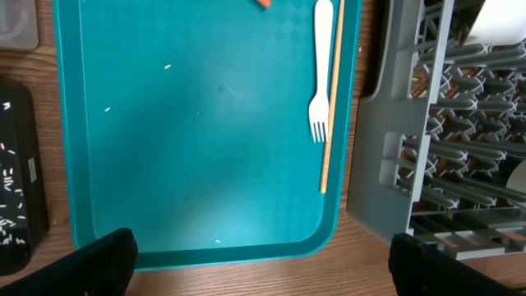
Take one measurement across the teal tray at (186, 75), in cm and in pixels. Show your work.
Real size ≈ 30.2 cm
Opposite edges: (63, 135), (347, 135)
Size in pixels = 347 - 63 = 284 px
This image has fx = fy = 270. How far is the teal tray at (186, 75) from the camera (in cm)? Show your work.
Distance from the camera = focal length * real size / size in pixels = 270 * 30.2 / 284 = 28.7 cm
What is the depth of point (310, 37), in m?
0.303
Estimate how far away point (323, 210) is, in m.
0.350
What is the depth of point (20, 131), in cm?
24.0
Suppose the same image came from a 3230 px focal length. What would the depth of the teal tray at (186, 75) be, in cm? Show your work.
Distance from the camera = focal length * real size / size in pixels = 3230 * 30.2 / 284 = 343.5 cm
